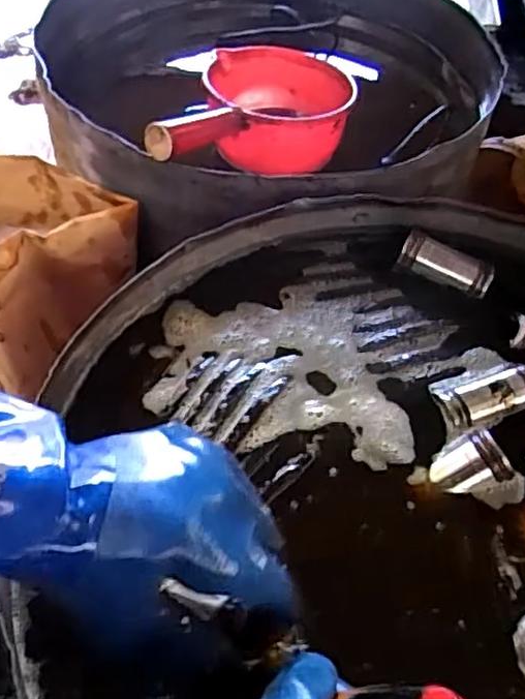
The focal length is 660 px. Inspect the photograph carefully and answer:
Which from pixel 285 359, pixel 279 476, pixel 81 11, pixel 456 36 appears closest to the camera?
pixel 279 476

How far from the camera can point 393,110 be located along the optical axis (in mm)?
967

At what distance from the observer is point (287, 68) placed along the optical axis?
0.74m

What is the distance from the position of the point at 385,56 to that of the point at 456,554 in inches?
29.21

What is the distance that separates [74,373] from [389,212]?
0.991ft

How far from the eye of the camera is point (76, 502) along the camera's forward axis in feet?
0.99

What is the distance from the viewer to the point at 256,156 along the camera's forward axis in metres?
0.69

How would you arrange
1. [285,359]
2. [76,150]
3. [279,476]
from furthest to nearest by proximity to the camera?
[76,150] → [285,359] → [279,476]

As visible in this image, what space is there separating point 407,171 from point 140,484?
428mm

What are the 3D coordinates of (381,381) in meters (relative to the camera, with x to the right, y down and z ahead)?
(0.092, 0.024, 0.513)

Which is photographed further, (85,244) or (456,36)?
(456,36)

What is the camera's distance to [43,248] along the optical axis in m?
0.60

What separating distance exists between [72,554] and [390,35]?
0.84 meters

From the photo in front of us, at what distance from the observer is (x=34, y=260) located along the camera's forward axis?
1.996 feet

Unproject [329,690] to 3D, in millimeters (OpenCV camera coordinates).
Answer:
(32, 163, 329)

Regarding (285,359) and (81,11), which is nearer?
(285,359)

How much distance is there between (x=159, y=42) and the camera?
34.35 inches

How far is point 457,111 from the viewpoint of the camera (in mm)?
771

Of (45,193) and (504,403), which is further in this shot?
(45,193)

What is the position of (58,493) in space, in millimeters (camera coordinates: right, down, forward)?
(-92, 64, 301)

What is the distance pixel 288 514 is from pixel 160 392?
0.13 metres

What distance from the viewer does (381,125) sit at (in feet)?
3.21

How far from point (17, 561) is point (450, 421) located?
0.32 metres
